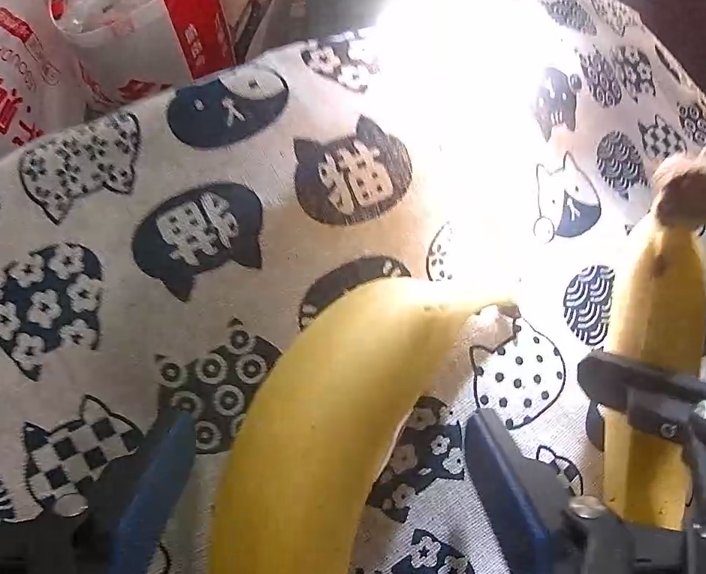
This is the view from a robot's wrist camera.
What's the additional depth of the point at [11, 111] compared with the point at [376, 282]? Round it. About 25 cm.
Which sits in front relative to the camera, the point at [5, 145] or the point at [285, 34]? The point at [5, 145].
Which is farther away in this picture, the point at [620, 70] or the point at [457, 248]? The point at [620, 70].
